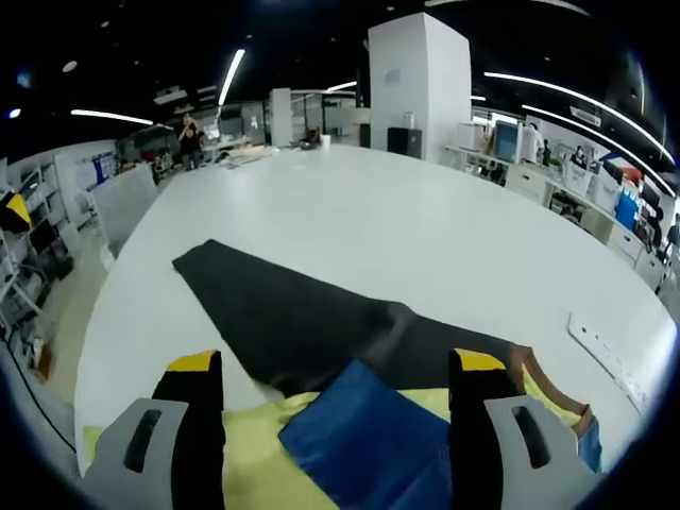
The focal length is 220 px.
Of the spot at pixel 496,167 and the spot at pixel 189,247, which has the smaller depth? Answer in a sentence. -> The spot at pixel 189,247 is closer.
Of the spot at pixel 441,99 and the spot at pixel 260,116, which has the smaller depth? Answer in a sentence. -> The spot at pixel 441,99 is closer.
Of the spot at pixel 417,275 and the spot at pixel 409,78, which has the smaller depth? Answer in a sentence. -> The spot at pixel 417,275 is closer.
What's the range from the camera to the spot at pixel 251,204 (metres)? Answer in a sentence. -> It's roughly 0.49 meters from the lens.
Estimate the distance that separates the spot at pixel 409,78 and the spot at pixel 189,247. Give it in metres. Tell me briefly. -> About 2.88 meters.
